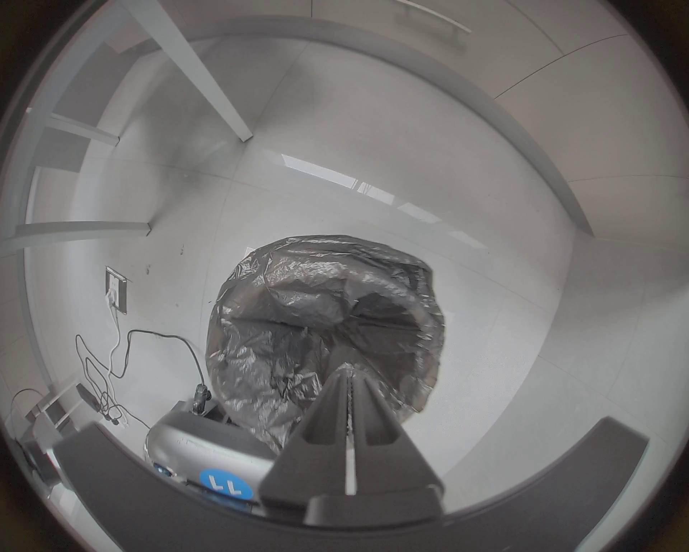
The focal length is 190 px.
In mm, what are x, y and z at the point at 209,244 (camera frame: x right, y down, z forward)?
(-295, -67, 347)

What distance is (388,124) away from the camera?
34.7 centimetres

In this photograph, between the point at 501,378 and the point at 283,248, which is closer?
the point at 283,248

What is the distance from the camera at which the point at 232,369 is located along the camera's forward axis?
0.141 metres

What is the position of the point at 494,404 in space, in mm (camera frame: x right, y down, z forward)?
(665, 571, 577)

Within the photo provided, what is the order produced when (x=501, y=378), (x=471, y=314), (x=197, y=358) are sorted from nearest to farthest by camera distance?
(x=197, y=358) → (x=471, y=314) → (x=501, y=378)

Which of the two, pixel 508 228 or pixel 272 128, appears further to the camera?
pixel 508 228

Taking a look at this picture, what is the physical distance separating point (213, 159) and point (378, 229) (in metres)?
0.403

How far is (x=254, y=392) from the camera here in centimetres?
14.7

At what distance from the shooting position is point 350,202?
371 millimetres

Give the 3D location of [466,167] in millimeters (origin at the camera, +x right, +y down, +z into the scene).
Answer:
(314, -277, 385)

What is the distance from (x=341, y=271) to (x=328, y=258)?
0.015 metres

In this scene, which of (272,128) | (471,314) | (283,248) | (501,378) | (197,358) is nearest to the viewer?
(283,248)

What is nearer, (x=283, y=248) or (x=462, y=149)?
(x=283, y=248)

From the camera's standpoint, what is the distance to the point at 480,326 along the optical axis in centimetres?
47.4

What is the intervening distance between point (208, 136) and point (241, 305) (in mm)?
443

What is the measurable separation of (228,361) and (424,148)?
0.527 metres

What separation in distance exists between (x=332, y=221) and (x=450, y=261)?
11.78 inches

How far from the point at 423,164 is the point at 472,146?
0.604ft

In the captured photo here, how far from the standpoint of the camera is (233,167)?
12.85 inches

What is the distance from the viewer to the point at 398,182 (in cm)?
37.4

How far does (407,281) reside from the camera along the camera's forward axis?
0.514 ft

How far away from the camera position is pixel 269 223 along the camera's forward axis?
358 mm
